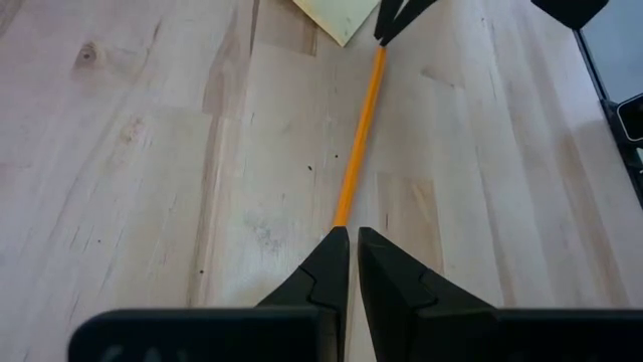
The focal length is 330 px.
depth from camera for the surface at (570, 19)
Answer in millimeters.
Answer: 170 millimeters
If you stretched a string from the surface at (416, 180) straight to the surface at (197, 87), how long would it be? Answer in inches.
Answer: 5.8 inches
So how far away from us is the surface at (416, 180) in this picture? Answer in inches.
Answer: 8.6 inches
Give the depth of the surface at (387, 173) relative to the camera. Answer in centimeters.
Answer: 21.1 centimeters
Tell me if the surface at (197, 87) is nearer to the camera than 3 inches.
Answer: No
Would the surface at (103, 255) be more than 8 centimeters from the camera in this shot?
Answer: Yes
